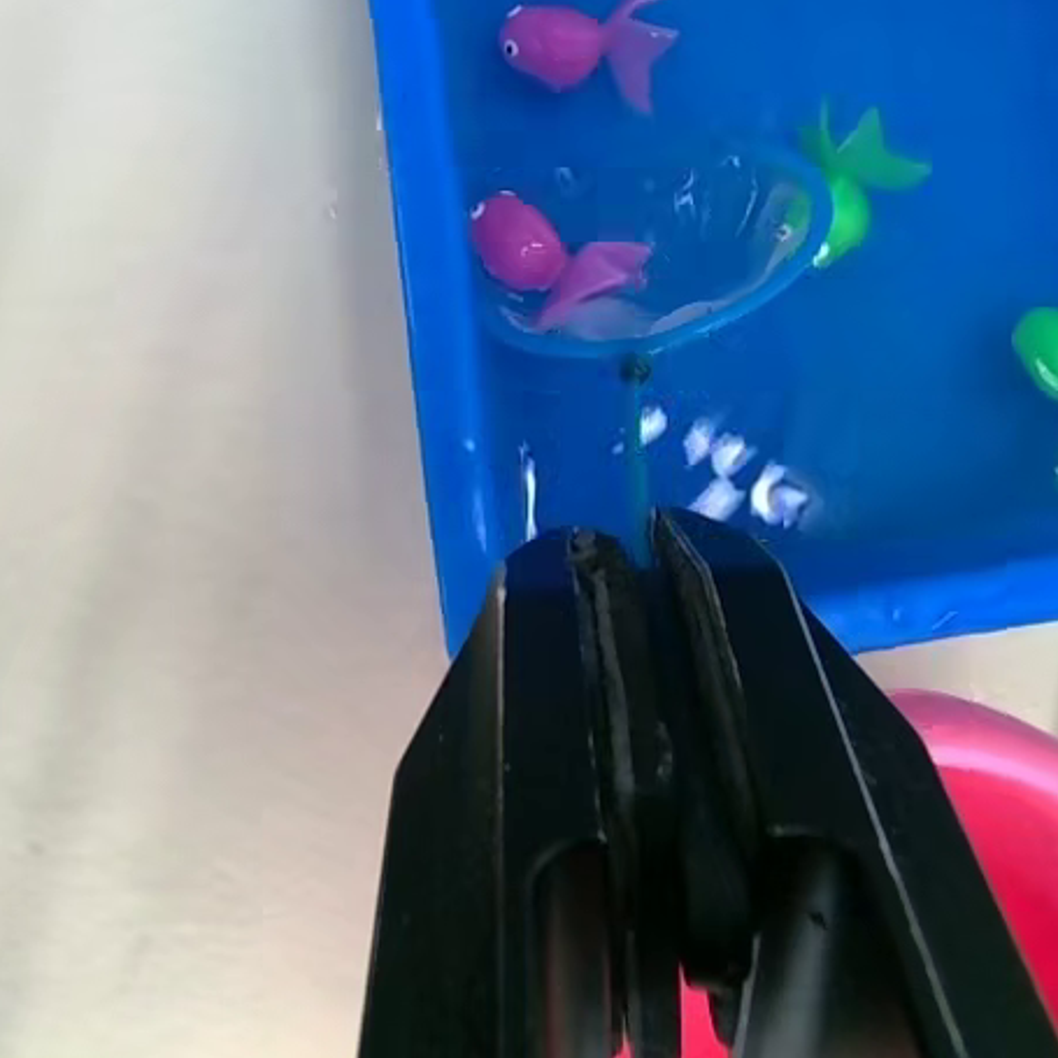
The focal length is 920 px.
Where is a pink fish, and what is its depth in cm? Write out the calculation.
Pixel: (552, 43)
Edges: (510, 12), (663, 52)
Apparent size = √((663 − 510)² + (52 − 12)²) = 158 px
True size ≈ 3.7 cm
Depth = focal length × true size ÷ apparent size = 920 × 3.7 ÷ 158 = 21.5 cm
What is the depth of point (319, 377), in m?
0.23
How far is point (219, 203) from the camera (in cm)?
23.4
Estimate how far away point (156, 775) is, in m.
0.22
